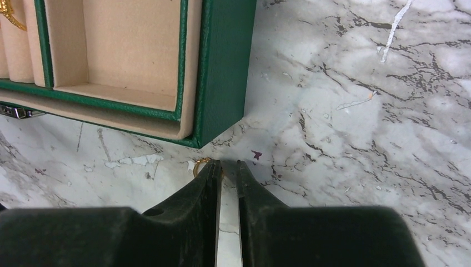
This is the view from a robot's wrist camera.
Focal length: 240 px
Is the green jewelry box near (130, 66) to the gripper's left or to its right?
Answer: Left
How far does the arm still need to advance before the fingertips are even with the green jewelry box? Roughly is fine.
Answer: Roughly 14 millimeters
i need the depth for the latch
Roughly is fine.
Answer: Roughly 117 millimeters
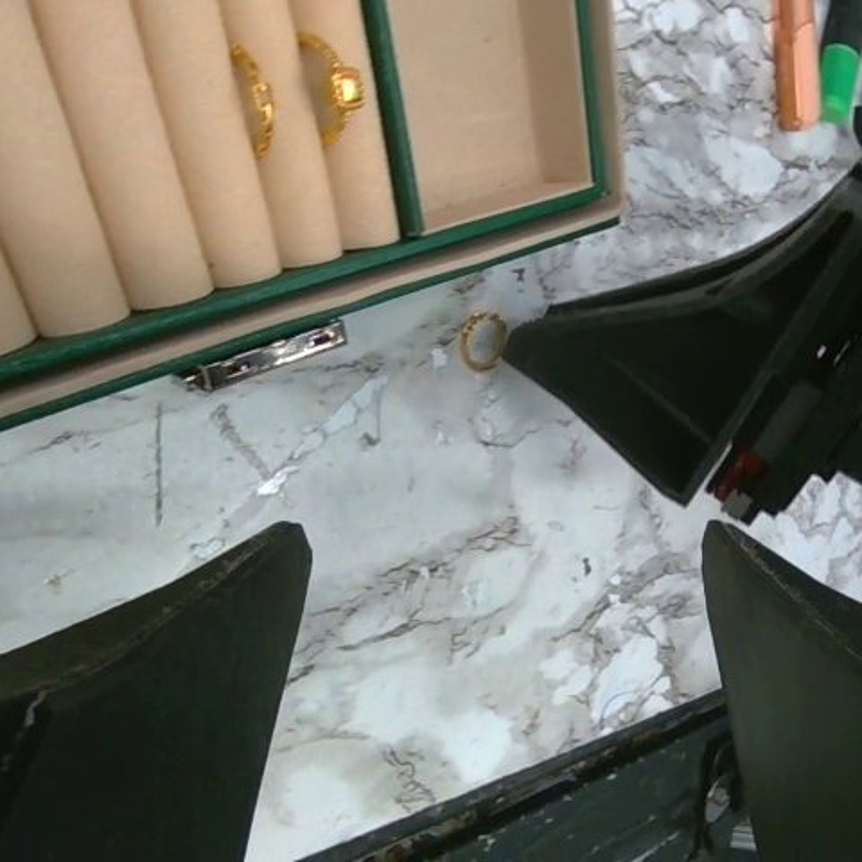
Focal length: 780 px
How far does the arm still need to advance before the fingertips are even with the box near (501, 198)? Roughly is fine.
Answer: Roughly 103 millimeters
